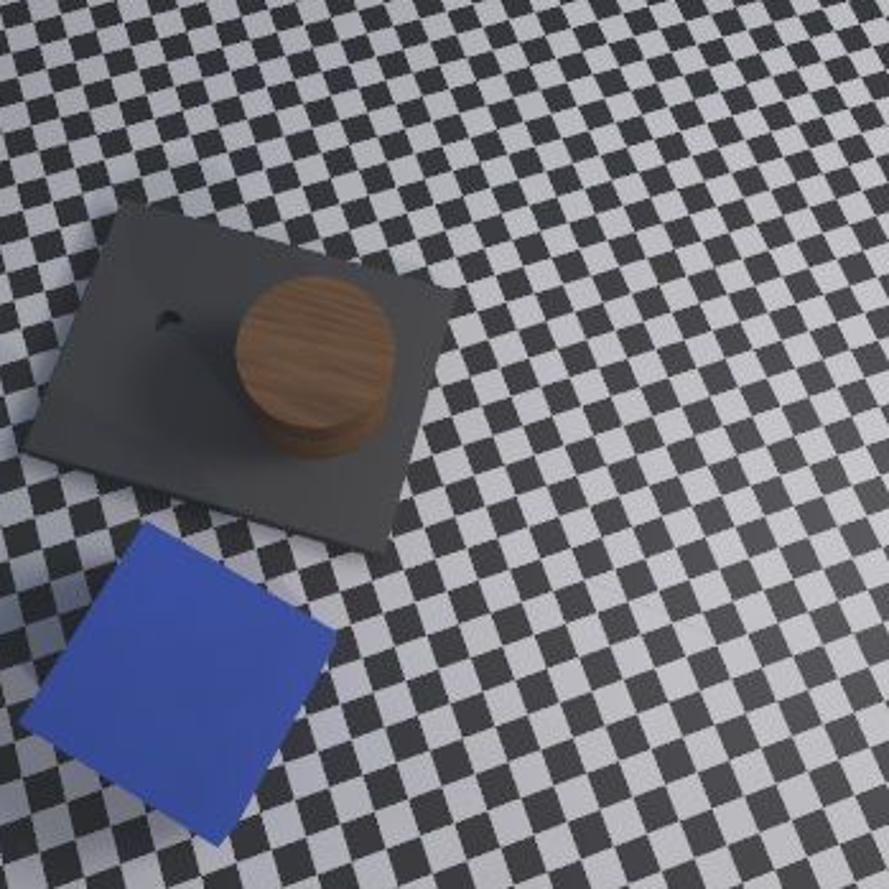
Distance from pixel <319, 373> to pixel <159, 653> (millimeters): 67
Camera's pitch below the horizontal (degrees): 75
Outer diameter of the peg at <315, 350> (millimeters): 35
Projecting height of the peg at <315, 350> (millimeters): 32
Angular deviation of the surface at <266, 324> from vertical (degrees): 90
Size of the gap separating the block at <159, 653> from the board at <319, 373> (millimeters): 12
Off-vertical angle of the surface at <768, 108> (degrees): 90
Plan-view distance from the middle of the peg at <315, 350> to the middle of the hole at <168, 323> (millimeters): 42
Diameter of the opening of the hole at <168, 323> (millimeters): 7
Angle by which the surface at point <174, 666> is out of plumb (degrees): 90
